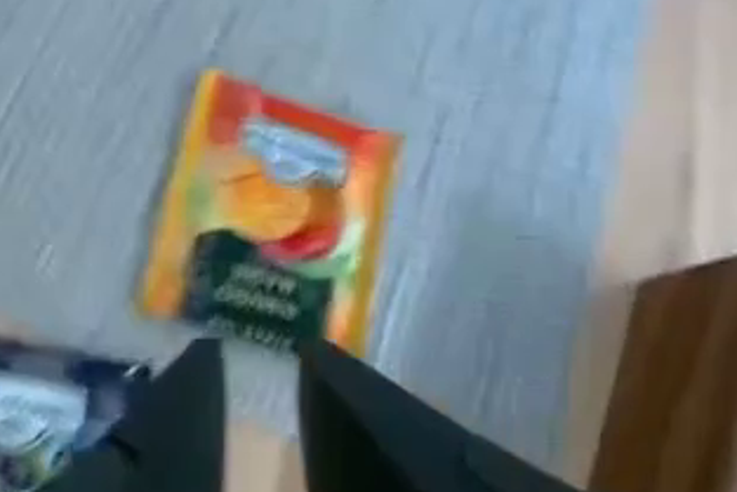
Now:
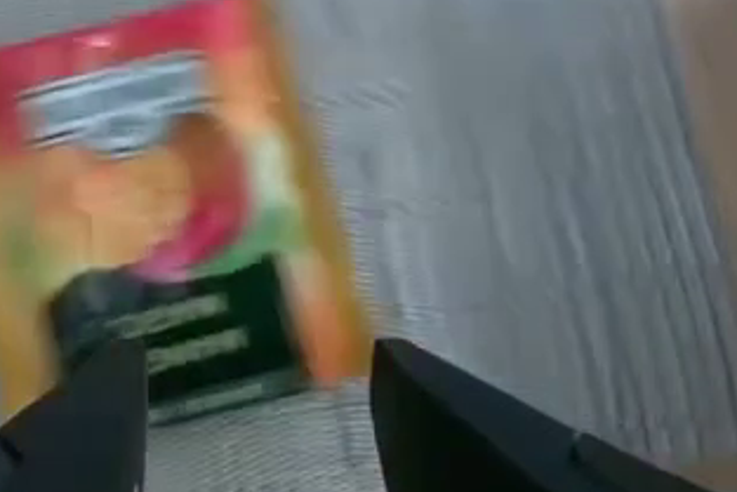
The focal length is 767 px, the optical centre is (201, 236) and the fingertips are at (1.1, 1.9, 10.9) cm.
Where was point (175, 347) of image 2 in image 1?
[260, 296]
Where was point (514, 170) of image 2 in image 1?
[471, 311]
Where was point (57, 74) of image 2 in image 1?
[269, 118]
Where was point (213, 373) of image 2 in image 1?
[273, 323]
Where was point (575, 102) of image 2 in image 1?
[520, 297]
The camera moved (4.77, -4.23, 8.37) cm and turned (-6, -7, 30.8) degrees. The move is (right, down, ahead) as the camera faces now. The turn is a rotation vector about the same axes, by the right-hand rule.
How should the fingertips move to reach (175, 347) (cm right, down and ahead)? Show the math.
Match in image 1: (260, 296)
Lens distortion: small
With the camera's turn undone = (260, 296) rotated by (6, 7, -30.8) degrees = (353, 155)
Parallax in y = 155 - 347 = -192 px
Pixels from centre = 155 - 236 = -81 px
Depth = (focal length · move down - pixels from centre · move ahead) / parallax = (767 · (-4.23) - (-81) · 8.37) / (-192) = (-3244.41 - (-677.97)) / (-192) = -2566.44 / (-192) = 13.4 cm
Right of the camera = (x - centre x) · depth / focal length = (175 - 201) · 13.4 / 767 = -0.5 cm
Down from the camera = (y - centre y) · depth / focal length = (347 - 236) · 13.4 / 767 = 1.9 cm
From the fingertips = (right, down, depth) - fingertips = (-0.5, 1.9, 13.4) - (1.1, 1.9, 10.9) = (-1.6, 0.0, 2.5) cm
If I closed now, would that point be between the fingertips? no
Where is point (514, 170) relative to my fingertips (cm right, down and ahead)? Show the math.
Match in image 1: (471, 311)
Lens distortion: small
With the camera's turn undone = (471, 311) rotated by (6, 7, -30.8) degrees = (558, 53)
Parallax in y = 53 - 170 = -117 px
Pixels from centre = 53 - 236 = -183 px
Depth = (focal length · move down - pixels from centre · move ahead) / parallax = (767 · (-4.23) - (-183) · 8.37) / (-117) = (-3244.41 - (-1531.71)) / (-117) = -1712.7 / (-117) = 14.6 cm
Right of the camera = (x - centre x) · depth / focal length = (514 - 201) · 14.6 / 767 = 6.0 cm
Down from the camera = (y - centre y) · depth / focal length = (170 - 236) · 14.6 / 767 = -1.3 cm
From the fingertips = (right, down, depth) - fingertips = (6.0, -1.3, 14.6) - (1.1, 1.9, 10.9) = (4.9, -3.2, 3.7) cm
If I closed now, would that point be between the fingertips? no
